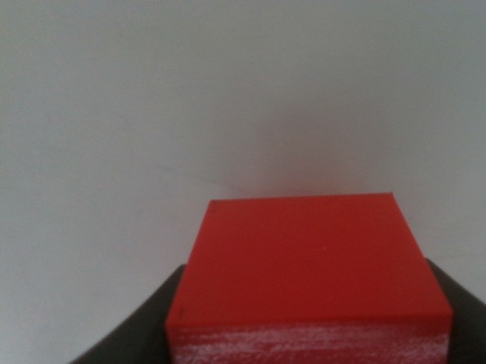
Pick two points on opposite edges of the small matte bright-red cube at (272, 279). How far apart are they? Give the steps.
Real size ≈ 5.4 cm
Edge pixels: (181, 279), (434, 279)
Size in the image = 434 − 181 = 253 px
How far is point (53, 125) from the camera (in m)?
0.129
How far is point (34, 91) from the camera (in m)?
0.126
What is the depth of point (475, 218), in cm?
15.5
